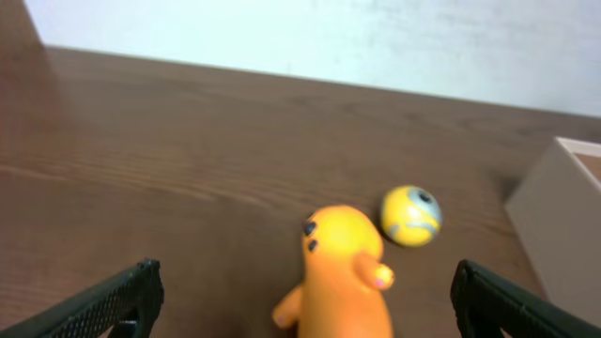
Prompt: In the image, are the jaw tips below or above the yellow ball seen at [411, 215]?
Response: below

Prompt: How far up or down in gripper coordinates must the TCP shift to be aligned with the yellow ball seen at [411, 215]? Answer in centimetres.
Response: down 9

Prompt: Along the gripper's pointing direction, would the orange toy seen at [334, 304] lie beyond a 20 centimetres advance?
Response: no

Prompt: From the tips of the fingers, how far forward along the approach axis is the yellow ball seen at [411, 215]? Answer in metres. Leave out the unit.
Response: 0.16

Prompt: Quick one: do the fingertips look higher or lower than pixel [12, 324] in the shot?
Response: higher

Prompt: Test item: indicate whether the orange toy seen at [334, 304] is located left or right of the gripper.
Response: right

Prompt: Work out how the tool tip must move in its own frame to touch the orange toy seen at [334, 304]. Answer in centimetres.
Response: right 2 / down 9 / forward 7

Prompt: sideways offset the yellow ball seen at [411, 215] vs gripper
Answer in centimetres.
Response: right 10

